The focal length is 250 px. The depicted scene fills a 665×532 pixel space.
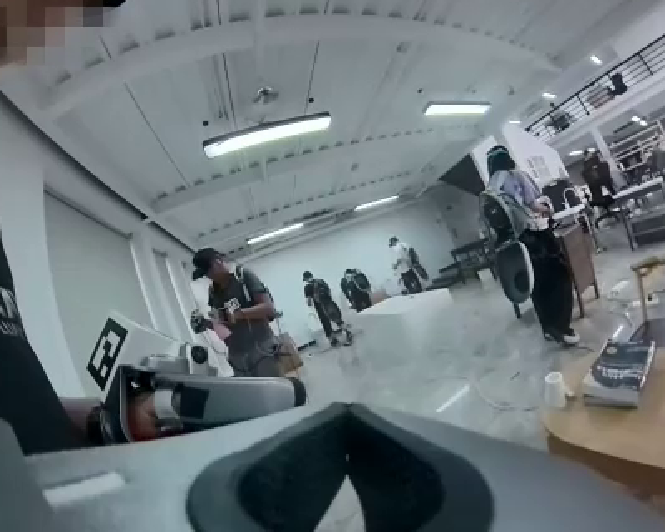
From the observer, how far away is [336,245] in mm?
4864

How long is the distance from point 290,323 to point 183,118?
3689mm

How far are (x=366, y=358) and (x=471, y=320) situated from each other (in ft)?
5.037

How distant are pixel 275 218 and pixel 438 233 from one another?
3266mm

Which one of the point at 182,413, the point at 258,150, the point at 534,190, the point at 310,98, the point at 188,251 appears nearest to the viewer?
the point at 182,413

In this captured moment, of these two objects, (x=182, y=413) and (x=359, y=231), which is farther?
(x=359, y=231)

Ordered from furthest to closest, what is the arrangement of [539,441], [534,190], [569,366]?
[534,190] → [569,366] → [539,441]

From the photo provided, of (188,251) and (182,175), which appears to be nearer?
(182,175)

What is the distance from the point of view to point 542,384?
1.198m

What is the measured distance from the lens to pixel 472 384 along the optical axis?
163.3 centimetres

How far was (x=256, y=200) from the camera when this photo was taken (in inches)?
160.50

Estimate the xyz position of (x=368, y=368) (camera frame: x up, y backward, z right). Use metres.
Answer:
(-1.294, -2.992, 0.444)

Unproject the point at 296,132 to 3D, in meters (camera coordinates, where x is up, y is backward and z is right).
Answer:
(1.296, -2.280, -0.355)

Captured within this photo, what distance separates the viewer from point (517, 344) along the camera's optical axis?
71.98 inches

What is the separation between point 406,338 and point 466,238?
3.082m

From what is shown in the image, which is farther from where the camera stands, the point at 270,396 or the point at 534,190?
the point at 534,190

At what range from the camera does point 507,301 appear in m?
2.947

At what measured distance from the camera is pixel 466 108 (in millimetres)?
2739

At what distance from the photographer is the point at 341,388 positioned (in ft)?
8.896

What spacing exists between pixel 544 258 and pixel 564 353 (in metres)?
0.727

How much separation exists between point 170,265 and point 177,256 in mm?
323

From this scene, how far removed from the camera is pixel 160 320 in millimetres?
2580

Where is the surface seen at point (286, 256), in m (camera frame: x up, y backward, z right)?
(0.181, -4.856, -0.891)
